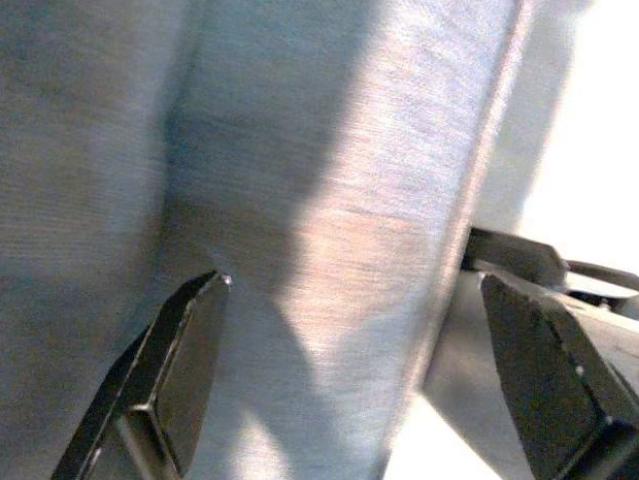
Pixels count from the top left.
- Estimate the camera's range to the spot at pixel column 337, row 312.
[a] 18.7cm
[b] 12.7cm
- b
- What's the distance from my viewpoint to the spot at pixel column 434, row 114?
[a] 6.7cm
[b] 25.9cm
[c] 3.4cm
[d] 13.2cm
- d
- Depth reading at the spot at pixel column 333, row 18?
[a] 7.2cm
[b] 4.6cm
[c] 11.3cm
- c
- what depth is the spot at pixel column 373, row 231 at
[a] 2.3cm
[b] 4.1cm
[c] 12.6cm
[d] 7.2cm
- c
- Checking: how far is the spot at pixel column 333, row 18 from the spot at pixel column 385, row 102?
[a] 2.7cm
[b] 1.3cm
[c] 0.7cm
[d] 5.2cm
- a
